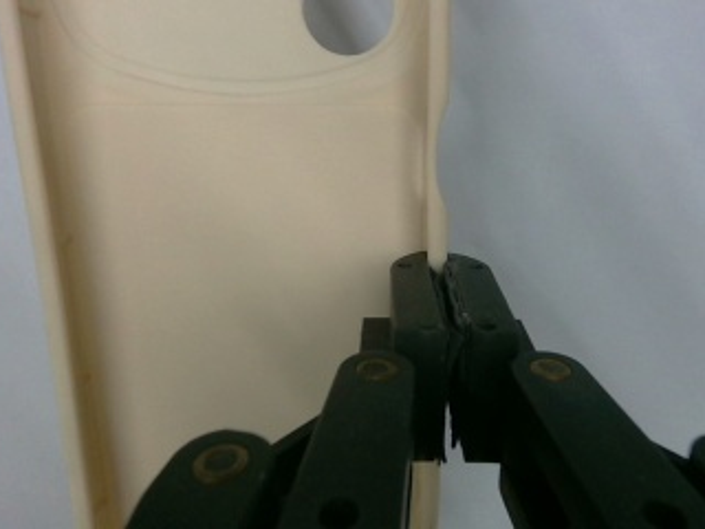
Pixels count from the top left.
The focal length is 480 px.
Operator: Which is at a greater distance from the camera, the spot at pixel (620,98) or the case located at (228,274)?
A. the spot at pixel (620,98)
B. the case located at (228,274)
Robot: A
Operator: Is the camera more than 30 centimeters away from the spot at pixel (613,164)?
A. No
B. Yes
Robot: A
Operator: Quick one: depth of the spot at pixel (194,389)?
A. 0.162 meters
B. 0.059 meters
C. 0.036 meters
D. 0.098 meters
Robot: D
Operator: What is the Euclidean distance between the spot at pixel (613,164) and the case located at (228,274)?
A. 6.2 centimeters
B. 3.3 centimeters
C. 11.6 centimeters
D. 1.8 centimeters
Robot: C
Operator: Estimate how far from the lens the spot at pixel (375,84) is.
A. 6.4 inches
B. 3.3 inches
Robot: B
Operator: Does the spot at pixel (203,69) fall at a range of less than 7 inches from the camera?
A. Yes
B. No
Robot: A
